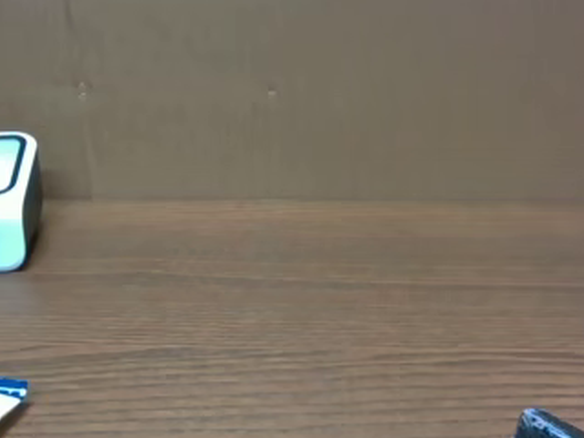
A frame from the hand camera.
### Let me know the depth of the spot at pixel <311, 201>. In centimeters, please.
Roughly 64.0 cm from the viewpoint.

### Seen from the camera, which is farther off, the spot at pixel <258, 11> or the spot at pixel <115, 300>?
Probably the spot at pixel <258, 11>.

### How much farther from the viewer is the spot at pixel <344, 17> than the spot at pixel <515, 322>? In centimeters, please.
11.7 cm more distance.

